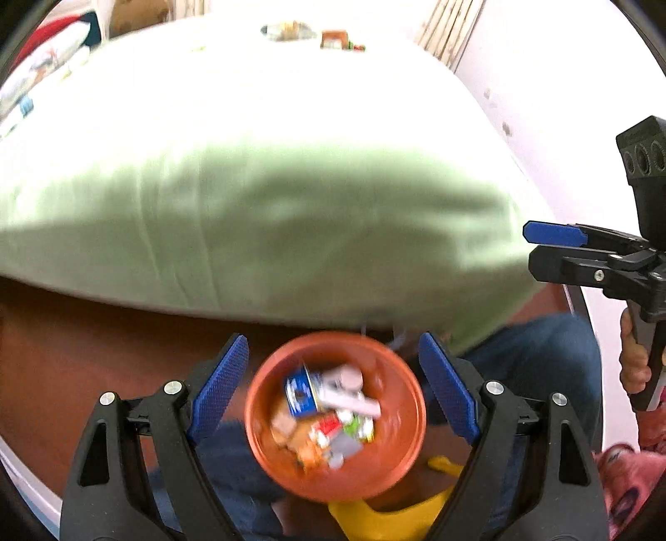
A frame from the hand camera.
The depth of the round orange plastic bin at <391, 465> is 28.7 centimetres.
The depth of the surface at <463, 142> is 20.3 centimetres.
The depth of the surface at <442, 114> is 22.4 centimetres.
